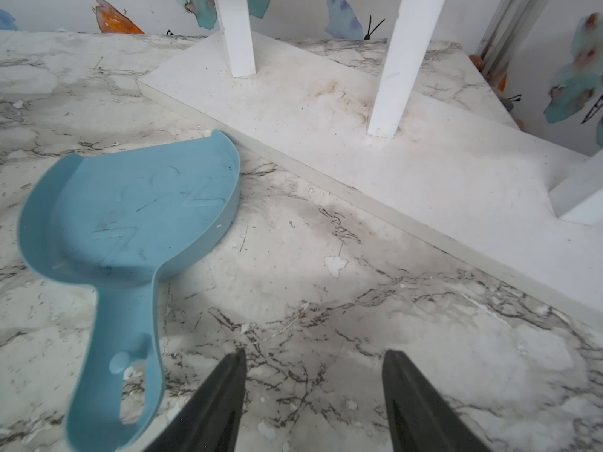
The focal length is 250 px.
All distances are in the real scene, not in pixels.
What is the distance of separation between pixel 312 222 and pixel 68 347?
16.4cm

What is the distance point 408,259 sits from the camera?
182 millimetres

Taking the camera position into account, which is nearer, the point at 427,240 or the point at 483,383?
the point at 483,383

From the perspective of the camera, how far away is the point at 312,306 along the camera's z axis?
16.4cm

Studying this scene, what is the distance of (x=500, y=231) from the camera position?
18.0cm

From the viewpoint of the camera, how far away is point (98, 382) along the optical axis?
118mm

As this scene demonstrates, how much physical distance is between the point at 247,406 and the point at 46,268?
142mm

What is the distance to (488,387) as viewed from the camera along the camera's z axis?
0.470 feet

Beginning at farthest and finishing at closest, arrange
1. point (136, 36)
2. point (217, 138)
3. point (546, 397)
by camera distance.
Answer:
point (136, 36), point (217, 138), point (546, 397)

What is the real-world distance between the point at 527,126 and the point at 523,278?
26.4 centimetres

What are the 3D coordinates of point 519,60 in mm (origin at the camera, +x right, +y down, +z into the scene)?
(286, -202, 322)

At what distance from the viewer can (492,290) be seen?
17.2cm

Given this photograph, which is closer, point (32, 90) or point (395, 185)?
point (395, 185)

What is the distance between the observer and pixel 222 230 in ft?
0.576

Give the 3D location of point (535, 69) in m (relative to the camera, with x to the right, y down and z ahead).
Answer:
(0.292, -0.182, 0.306)

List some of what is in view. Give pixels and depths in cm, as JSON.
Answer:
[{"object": "light-blue plastic dustpan", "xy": [132, 211], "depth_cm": 19.1}]

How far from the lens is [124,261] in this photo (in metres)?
0.172

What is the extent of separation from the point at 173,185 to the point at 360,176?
149 millimetres
